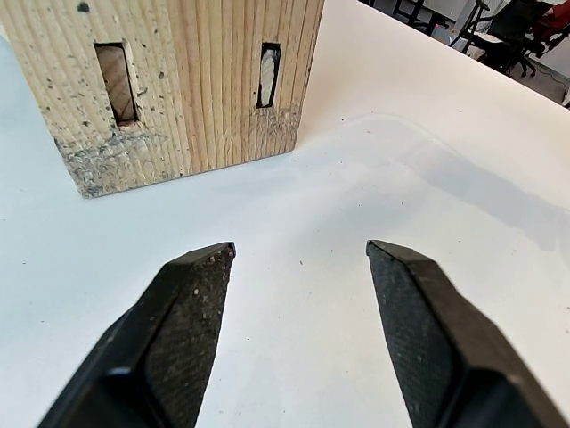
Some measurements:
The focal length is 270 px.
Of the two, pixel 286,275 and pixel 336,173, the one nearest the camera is pixel 286,275.
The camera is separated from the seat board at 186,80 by 17 cm.
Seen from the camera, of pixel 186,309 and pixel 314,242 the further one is pixel 314,242.
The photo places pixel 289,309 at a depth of 16 cm.
